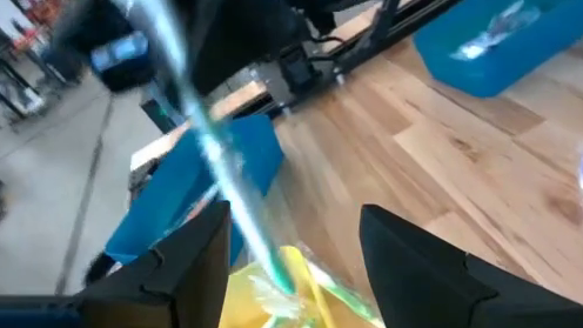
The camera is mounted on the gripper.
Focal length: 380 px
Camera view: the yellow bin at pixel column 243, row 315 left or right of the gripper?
left
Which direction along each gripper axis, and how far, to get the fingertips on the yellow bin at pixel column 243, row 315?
32mm left, 243mm down, 233mm forward
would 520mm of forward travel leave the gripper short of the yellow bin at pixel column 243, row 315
no
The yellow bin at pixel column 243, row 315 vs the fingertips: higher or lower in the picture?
lower
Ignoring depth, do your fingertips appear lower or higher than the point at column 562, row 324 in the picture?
higher
